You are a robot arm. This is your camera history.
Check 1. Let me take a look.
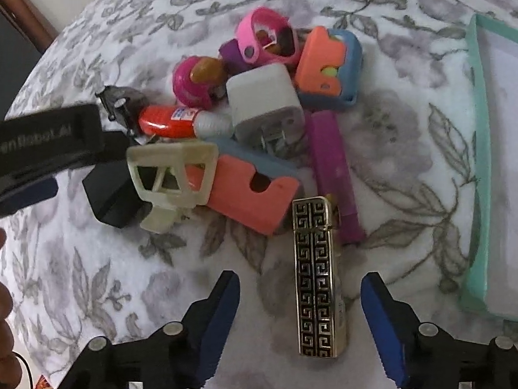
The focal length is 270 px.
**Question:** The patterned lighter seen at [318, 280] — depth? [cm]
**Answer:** 12.3

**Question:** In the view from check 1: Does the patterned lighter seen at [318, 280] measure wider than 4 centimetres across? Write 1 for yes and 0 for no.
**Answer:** 0

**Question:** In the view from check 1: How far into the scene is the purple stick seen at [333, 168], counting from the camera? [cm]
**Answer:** 15.0

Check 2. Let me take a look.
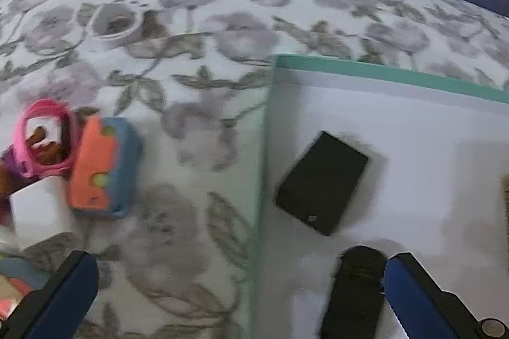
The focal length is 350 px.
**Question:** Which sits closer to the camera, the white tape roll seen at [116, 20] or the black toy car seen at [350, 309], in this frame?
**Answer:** black toy car

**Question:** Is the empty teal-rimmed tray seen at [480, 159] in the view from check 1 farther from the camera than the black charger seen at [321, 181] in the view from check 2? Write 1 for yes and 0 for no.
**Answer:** 0

